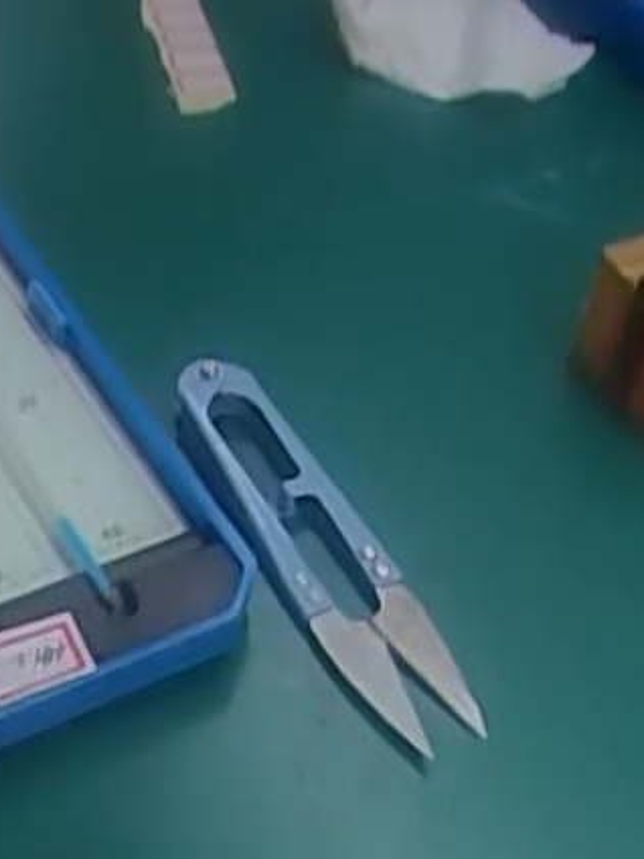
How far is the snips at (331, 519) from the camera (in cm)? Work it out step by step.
Edge pixels: (195, 359), (480, 737)
Real size ≈ 9.5 cm
Size in pixels = √((480 - 195)² + (737 - 359)²) = 473 px
Focal length ≈ 1350 px
Distance = focal length · real size / size in pixels = 1350 · 9.5 / 473 = 27.1 cm
